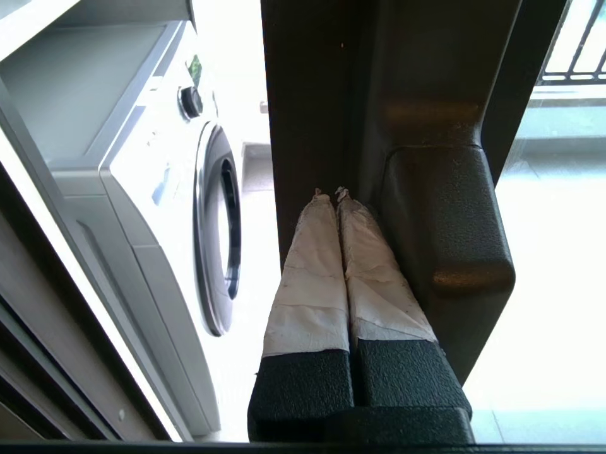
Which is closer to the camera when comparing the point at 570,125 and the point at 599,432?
the point at 599,432

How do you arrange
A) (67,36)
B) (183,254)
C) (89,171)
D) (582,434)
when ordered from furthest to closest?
1. (582,434)
2. (67,36)
3. (183,254)
4. (89,171)

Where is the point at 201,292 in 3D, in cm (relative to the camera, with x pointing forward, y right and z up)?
(71.8, -17.9, -11.7)

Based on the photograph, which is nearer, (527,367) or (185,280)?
(185,280)

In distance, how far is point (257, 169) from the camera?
1.902 metres

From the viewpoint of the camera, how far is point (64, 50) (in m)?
0.776

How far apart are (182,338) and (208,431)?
0.390 metres

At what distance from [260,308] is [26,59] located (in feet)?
3.045

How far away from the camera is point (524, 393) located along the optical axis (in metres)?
1.158

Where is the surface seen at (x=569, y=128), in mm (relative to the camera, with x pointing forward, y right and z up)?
(1970, 1284, 475)

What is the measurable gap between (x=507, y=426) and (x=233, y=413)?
2.423 ft

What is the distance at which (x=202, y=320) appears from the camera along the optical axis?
72.6 cm

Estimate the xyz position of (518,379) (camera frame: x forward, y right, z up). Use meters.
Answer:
(1.187, 0.632, -0.448)

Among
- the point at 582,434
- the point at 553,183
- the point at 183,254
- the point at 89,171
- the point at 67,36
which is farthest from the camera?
the point at 553,183

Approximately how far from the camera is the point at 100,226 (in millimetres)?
522

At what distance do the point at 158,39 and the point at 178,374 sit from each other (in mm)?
660

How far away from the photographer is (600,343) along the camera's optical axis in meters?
1.259

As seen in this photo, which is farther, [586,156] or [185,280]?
[586,156]

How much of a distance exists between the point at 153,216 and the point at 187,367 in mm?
355

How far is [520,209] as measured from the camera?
66.06 inches

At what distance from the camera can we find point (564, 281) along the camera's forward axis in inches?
56.11

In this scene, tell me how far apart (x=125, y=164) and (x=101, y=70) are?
305mm

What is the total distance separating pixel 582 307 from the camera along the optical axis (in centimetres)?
135.1
